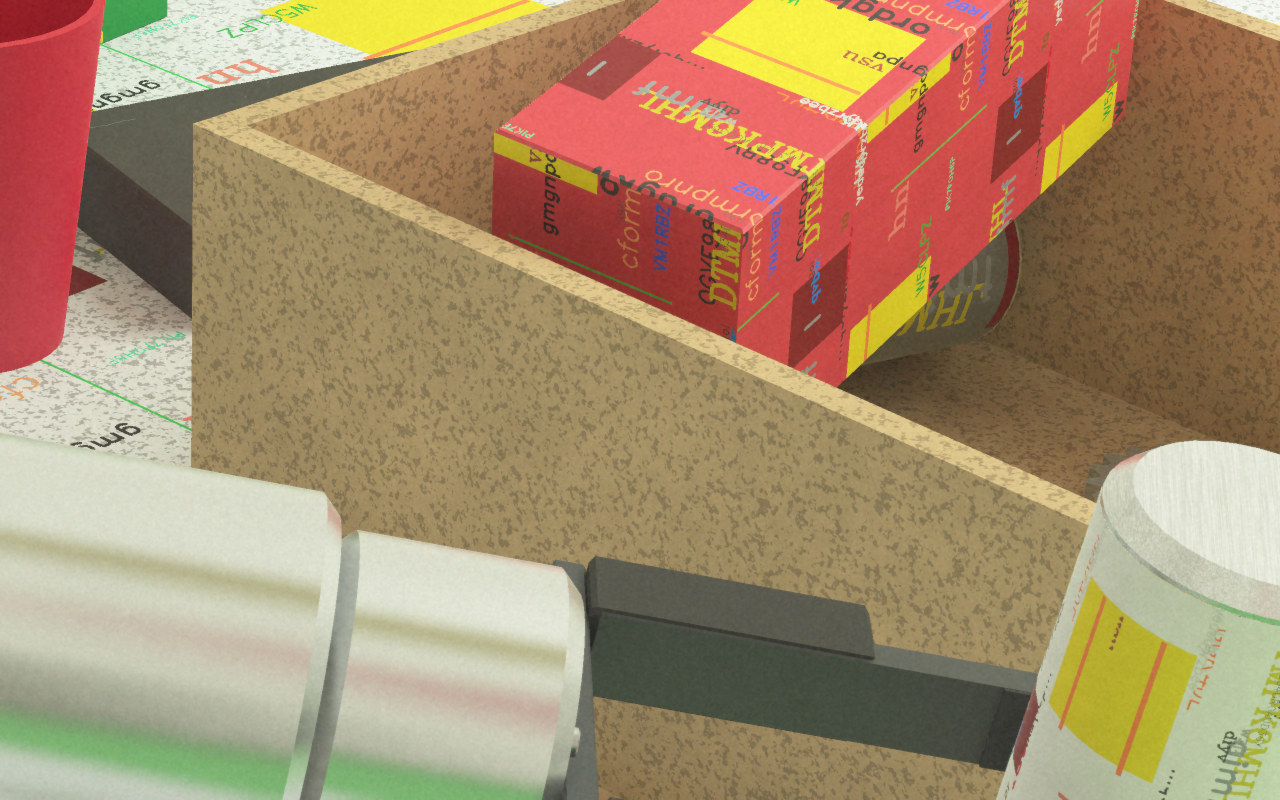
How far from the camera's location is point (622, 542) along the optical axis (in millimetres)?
1002

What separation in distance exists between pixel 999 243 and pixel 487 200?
0.149 meters

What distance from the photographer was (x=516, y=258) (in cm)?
100.5

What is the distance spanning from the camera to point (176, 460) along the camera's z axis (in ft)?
3.847

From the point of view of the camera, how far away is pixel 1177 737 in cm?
72.4

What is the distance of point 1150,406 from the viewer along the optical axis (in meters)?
1.218

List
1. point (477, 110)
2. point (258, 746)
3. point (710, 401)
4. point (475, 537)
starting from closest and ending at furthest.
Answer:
point (258, 746)
point (710, 401)
point (475, 537)
point (477, 110)

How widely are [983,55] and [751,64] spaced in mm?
63

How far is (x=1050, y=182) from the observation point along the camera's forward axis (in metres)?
1.144

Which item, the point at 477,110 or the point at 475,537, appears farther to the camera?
the point at 477,110

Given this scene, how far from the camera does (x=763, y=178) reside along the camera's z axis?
3.316 feet

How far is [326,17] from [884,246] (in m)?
0.438

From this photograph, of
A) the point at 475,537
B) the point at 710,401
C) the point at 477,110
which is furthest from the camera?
the point at 477,110

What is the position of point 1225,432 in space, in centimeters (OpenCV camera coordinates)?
(15.8, 0.9, 120.2)

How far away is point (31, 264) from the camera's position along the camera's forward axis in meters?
1.202

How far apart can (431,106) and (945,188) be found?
0.131m

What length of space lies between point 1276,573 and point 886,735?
0.313 feet

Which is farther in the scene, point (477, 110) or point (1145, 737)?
point (477, 110)

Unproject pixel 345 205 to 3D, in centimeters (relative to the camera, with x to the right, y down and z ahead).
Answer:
(-6.8, -4.5, 103.5)

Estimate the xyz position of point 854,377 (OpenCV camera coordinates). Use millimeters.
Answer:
(59, -6, 1229)

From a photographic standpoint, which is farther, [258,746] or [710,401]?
[710,401]

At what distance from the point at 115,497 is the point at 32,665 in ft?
0.106

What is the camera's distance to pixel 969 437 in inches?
47.21
